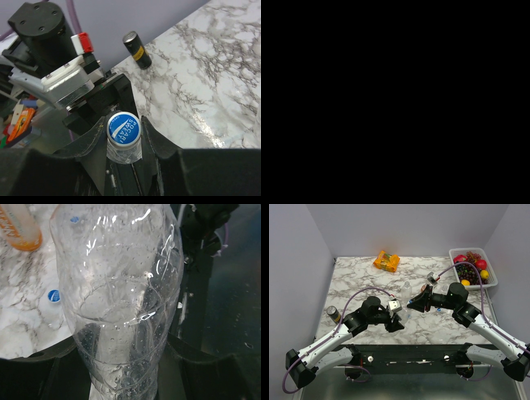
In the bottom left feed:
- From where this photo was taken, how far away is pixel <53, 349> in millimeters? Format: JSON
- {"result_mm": 82}
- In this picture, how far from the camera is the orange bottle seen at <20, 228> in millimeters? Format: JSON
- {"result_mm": 269}
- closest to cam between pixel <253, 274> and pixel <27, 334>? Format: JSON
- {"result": "pixel <27, 334>"}
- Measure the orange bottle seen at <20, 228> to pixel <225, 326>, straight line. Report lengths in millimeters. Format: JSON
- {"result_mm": 487}
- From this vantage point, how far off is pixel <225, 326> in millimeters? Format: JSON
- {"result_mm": 404}
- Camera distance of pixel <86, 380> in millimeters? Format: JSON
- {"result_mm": 110}
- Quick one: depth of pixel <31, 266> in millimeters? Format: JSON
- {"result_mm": 328}
